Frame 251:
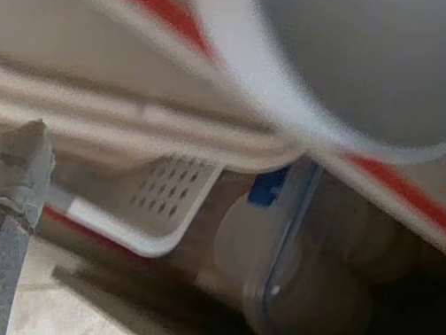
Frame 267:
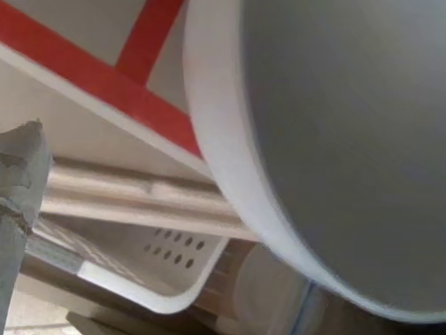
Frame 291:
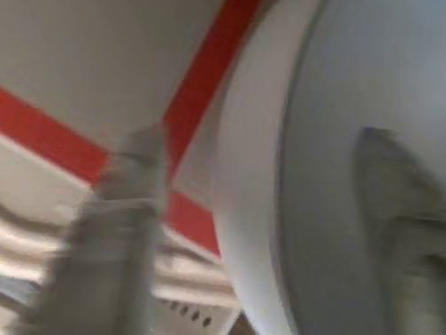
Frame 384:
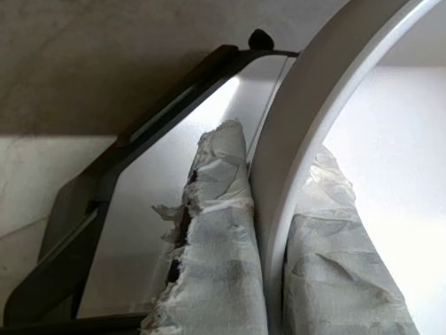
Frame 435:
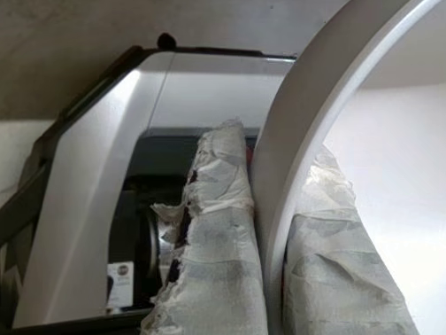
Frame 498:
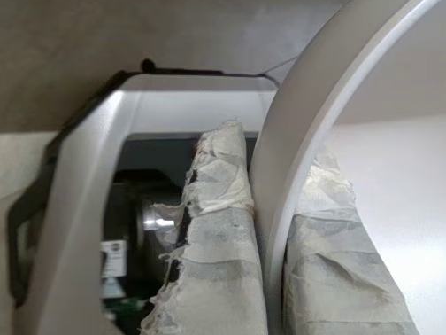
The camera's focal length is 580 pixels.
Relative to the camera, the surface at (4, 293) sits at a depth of 1068 mm.
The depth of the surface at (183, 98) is 890 mm.
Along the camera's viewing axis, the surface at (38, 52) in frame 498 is 1033 mm out.
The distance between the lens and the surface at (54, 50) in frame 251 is 257 mm.
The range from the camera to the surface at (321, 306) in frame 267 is 457 mm.
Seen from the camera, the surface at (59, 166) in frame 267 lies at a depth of 239 mm.
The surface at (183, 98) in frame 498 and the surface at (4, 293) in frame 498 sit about 522 mm from each other.
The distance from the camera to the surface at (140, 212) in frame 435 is 728 mm.
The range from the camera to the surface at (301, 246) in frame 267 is 105 mm.
